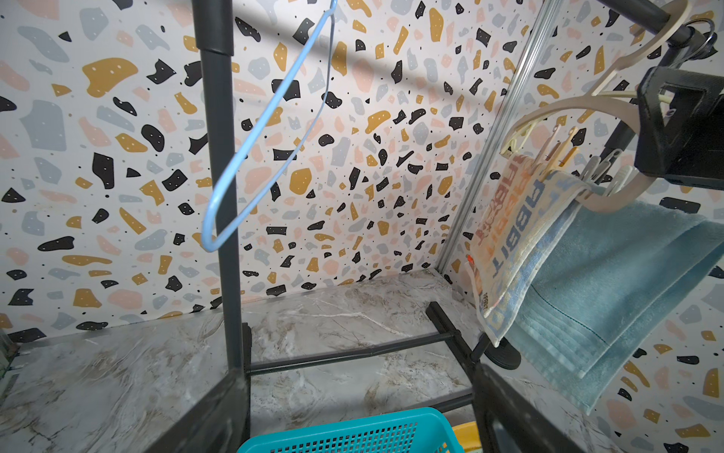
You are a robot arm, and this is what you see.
[request] How far left or right of the fingertips is the light-blue towel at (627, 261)? Use inches. Leave out the unit. Positive means right.
[reply] 12.5
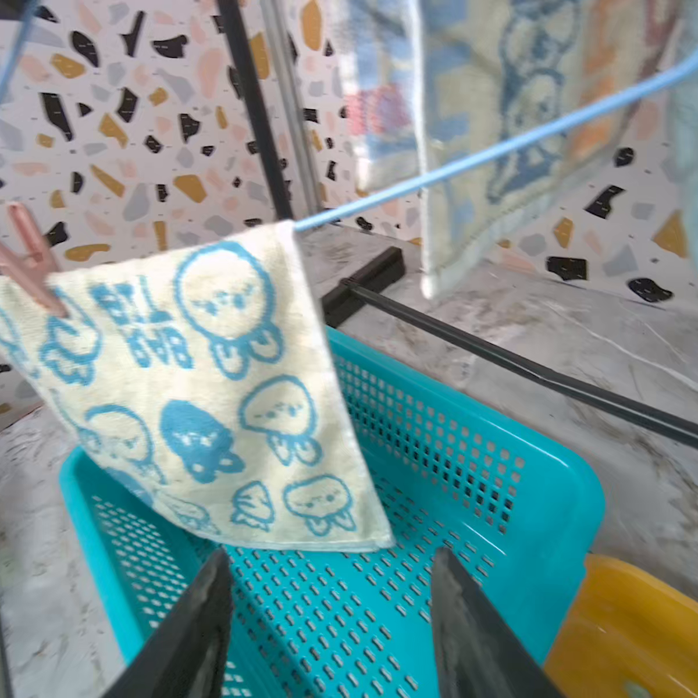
[request] How far left or right of the fingertips is the pink clothespin? Use inches. Leave out the unit. Count right as positive.
[reply] -6.5
